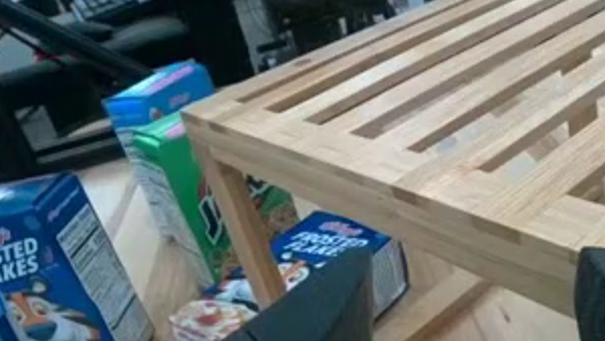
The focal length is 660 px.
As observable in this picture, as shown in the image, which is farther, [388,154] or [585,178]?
[388,154]

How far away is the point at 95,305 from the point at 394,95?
8.91 inches

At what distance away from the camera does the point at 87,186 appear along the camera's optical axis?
62.7 cm

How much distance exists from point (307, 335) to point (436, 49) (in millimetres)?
178

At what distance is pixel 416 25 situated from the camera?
0.898 ft

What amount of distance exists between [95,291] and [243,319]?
8.8 cm

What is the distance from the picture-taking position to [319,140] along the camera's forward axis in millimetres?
184

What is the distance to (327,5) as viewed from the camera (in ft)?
1.97

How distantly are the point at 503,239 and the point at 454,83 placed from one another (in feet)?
0.28

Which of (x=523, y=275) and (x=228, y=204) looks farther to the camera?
(x=228, y=204)

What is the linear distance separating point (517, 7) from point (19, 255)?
26.7 centimetres

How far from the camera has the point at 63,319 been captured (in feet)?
1.19

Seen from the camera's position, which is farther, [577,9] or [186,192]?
[186,192]

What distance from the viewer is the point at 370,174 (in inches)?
6.20

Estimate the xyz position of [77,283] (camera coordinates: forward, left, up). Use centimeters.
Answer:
(35.2, 11.1, -5.7)

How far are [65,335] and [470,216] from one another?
0.29 m

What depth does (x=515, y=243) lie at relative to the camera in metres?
0.12

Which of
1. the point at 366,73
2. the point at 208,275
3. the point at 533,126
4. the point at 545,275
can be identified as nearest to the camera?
the point at 545,275

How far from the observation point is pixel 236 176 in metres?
0.23

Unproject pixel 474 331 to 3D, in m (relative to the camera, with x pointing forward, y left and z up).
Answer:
(0.324, -0.088, -0.082)

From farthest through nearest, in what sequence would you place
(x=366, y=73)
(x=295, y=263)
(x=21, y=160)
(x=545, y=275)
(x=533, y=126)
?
(x=21, y=160), (x=295, y=263), (x=366, y=73), (x=533, y=126), (x=545, y=275)

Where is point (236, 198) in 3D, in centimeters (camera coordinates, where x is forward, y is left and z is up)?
(23.5, 2.2, -1.0)

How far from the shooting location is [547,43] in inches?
8.37
